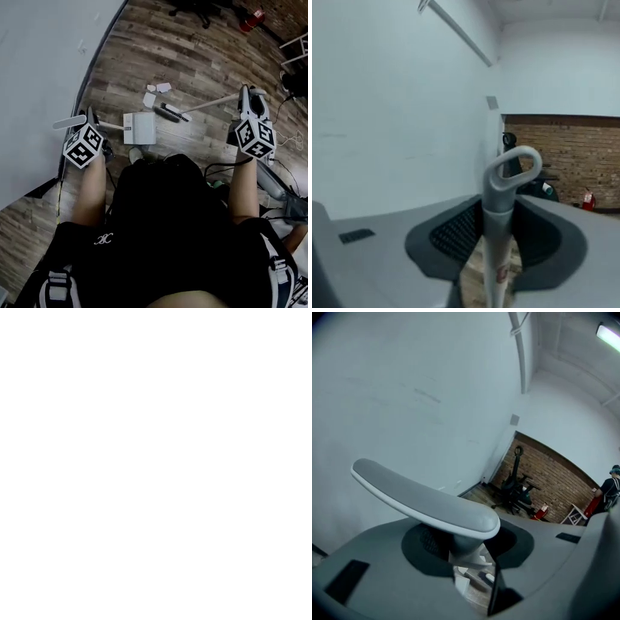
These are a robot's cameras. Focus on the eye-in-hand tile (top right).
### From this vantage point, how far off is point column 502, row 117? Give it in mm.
1892 mm.

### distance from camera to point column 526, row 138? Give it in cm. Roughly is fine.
179 cm.

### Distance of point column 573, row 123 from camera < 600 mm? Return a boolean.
False

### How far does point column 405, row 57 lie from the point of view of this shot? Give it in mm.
724 mm.

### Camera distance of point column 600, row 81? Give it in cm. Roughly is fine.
93 cm.

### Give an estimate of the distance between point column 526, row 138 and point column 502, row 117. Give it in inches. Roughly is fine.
20 in.

